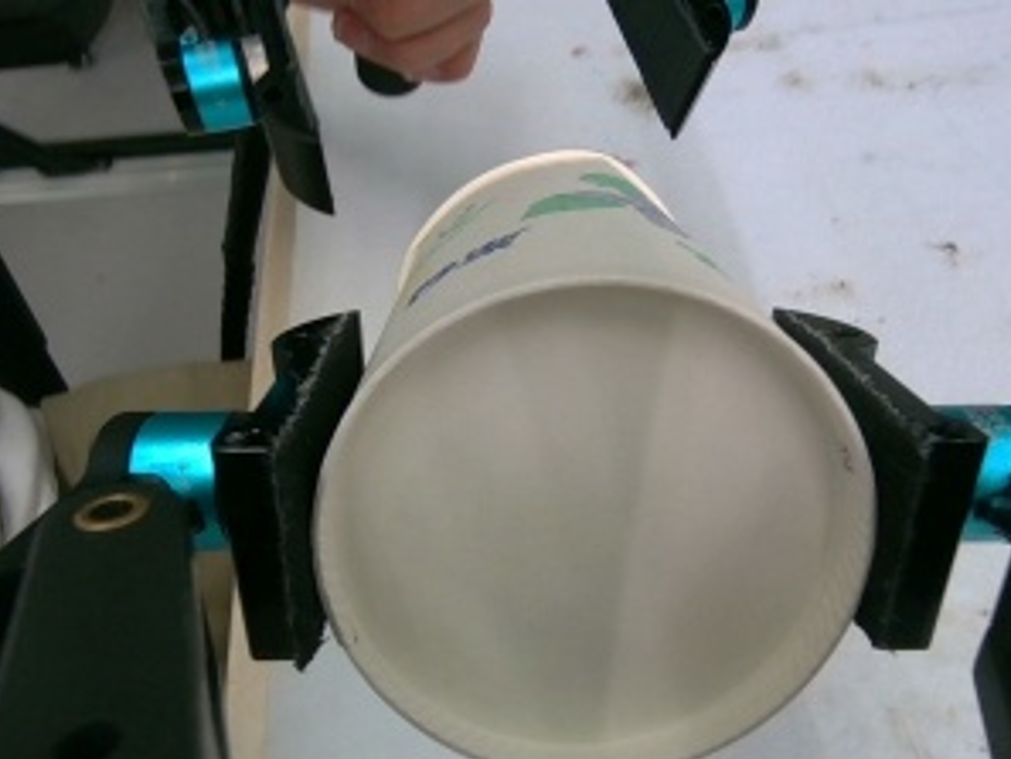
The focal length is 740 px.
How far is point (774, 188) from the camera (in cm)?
31.4
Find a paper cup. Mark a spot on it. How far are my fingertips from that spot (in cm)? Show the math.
Where the fingertips would meet: at (564, 450), depth ≈ 11.2 cm
Paper cup: at (594, 495), depth ≈ 7.8 cm
Forward = object depth - fingertip depth = 7.8 - 11.2 = -3.4 cm
Right of the fingertips ≈ 0.0 cm
Down from the fingertips ≈ 0.3 cm
Straight-line distance = √(forward² + right² + down²) = √((-3.4)² + 0.0² + 0.3²) = 3.4 cm
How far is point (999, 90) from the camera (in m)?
0.35
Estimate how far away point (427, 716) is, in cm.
8.5
